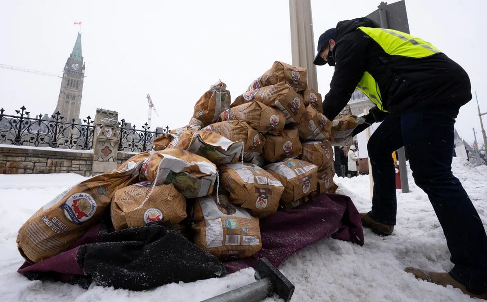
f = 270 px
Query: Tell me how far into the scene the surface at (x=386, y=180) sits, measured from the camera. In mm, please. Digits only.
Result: 1259
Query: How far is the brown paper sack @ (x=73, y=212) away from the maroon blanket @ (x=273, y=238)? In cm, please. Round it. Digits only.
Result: 69
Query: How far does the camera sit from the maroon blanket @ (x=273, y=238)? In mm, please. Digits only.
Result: 1014
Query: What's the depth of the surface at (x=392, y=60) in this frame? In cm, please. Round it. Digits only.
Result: 101
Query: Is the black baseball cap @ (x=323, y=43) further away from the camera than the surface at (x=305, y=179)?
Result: Yes.
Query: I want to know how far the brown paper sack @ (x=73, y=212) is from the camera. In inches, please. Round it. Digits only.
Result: 33
